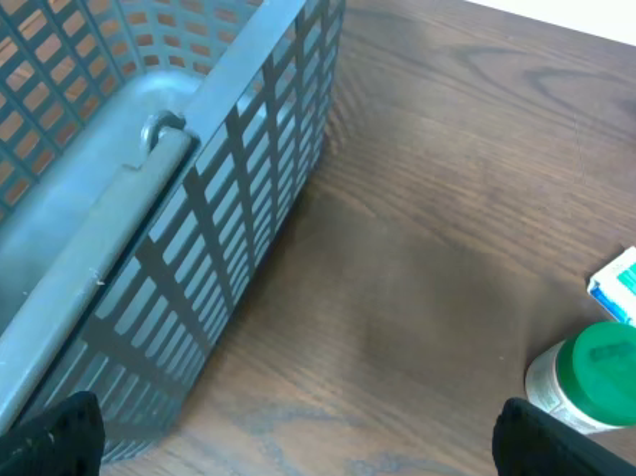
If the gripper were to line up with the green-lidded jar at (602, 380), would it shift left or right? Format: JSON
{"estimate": "right"}
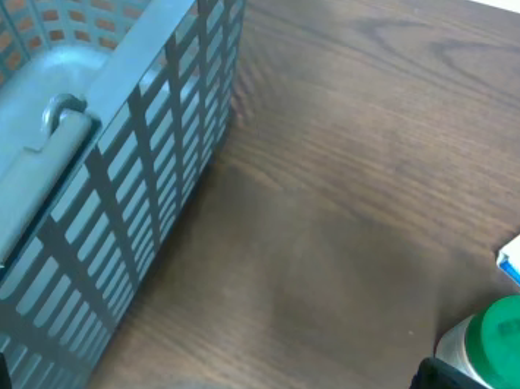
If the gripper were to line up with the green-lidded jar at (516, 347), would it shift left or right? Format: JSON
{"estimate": "right"}
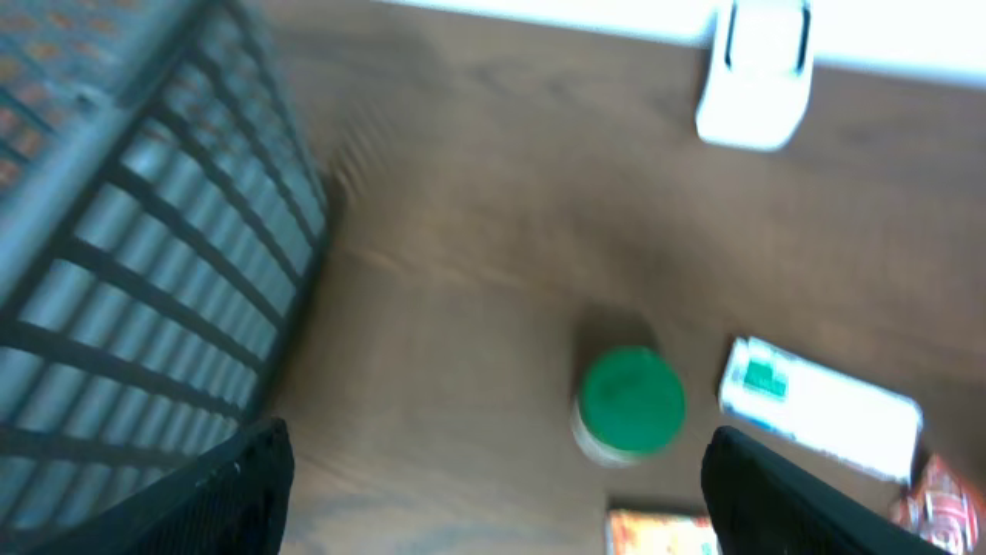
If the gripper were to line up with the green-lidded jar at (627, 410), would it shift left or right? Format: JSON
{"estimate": "right"}
